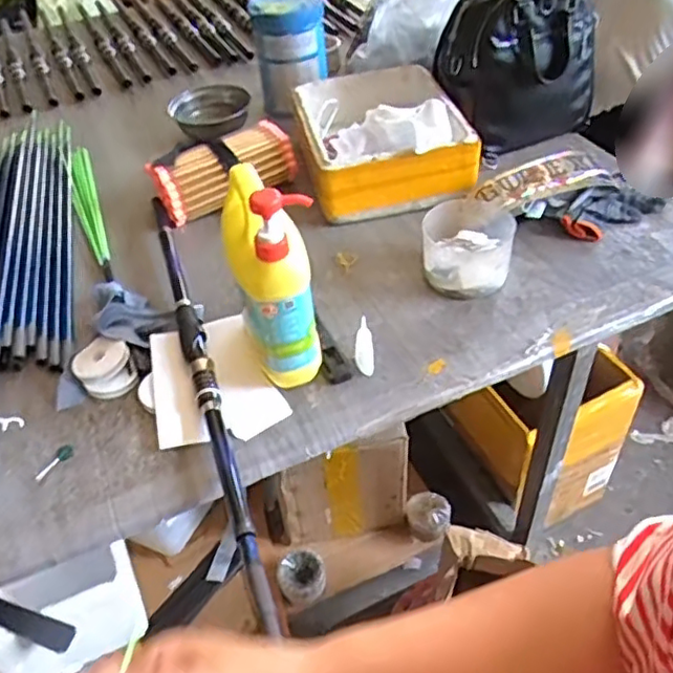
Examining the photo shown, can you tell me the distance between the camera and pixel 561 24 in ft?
3.435

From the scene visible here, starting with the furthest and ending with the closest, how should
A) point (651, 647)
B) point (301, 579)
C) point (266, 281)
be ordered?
1. point (301, 579)
2. point (266, 281)
3. point (651, 647)

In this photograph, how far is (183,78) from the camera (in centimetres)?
141.0

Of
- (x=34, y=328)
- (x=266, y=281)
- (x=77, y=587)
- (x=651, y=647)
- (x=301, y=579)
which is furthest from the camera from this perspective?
(x=301, y=579)

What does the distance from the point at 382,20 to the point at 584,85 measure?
402 millimetres

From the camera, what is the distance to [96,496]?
678 millimetres

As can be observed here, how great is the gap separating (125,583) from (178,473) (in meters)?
0.524

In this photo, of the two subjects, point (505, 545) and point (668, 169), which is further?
point (668, 169)

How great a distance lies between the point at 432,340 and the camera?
807 millimetres

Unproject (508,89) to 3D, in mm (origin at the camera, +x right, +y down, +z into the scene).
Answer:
(284, -407, 1085)

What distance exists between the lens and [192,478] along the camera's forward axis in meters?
0.681

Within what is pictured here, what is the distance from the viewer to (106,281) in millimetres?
901

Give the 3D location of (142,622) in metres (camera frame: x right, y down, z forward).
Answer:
(-0.321, 0.472, 1.087)

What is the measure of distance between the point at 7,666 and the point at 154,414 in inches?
19.79

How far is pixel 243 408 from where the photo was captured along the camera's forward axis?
0.731 metres

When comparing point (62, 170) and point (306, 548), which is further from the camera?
point (306, 548)

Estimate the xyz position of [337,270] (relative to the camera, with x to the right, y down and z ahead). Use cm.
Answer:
(0.1, -9.1, 91.8)

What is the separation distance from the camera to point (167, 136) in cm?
118.6

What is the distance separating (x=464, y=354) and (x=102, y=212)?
624 mm

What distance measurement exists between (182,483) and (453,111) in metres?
0.690

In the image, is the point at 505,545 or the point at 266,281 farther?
the point at 505,545

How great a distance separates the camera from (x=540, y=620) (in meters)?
0.336

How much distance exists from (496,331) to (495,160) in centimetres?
42.9
